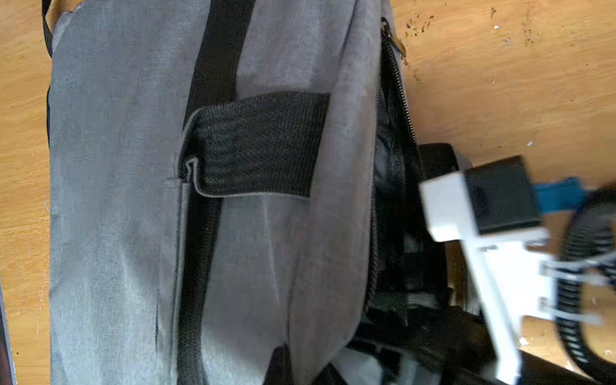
Tell me how far into the scene the handle at x=258, y=147 sits, measured from the camera. A rough figure will do. -> 0.11m
how far away is the spot at x=62, y=137 from the camera in this shot
A rough figure will do. -> 0.25m
How far from the camera would you say the spot at x=287, y=344 is? A rough figure will do. -> 0.09m
How far off is the spot at x=27, y=251 from whoever took this picture? A rough figure will do. -> 0.32m
Tell which is farther away: the spot at x=0, y=158 or the spot at x=445, y=228. -> the spot at x=0, y=158
Give me the depth of the spot at x=33, y=34. A rough figure will do. -> 0.31m
